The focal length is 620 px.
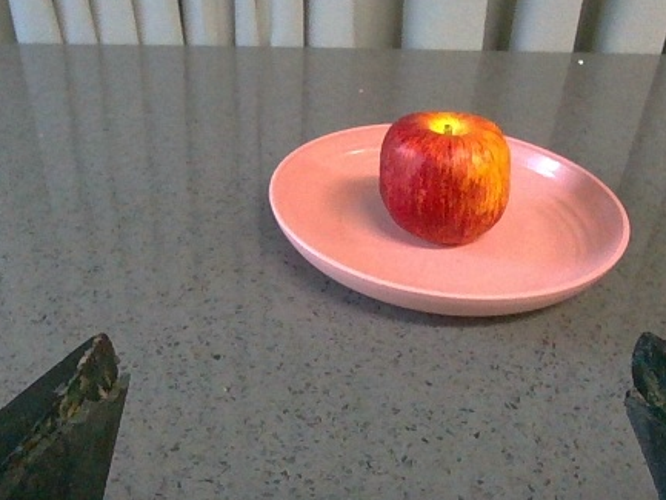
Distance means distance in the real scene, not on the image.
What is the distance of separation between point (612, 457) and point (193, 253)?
0.747ft

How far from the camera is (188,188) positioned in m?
0.42

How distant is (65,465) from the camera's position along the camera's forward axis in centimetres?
8.1

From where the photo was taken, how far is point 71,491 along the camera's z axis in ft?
0.27

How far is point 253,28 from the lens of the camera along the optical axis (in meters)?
0.70

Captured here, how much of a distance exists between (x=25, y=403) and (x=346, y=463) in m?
0.17

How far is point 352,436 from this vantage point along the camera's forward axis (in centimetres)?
24.4

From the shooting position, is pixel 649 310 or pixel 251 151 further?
pixel 251 151

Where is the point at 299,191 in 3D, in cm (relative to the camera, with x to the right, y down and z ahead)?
(-2.1, -3.5, 36.8)

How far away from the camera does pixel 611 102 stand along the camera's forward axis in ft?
1.94

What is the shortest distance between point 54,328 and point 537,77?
0.55m

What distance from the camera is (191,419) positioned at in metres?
0.25

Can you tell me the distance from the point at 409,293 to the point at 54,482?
21.6 cm

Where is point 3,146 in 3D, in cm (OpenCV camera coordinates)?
(-25.7, -8.0, 46.4)

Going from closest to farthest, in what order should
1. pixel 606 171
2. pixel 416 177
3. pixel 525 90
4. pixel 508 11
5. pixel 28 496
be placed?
pixel 28 496 → pixel 416 177 → pixel 606 171 → pixel 525 90 → pixel 508 11

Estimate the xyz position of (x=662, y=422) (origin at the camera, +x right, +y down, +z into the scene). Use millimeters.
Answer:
(48, 25, 93)

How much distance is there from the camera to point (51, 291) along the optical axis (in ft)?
1.03

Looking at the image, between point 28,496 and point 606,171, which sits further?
point 606,171

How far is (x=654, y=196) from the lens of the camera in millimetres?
428

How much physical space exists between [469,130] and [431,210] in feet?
0.15

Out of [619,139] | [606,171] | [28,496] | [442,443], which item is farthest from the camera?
[619,139]

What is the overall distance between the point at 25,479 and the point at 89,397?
0.050 ft

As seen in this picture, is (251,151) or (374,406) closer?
(374,406)
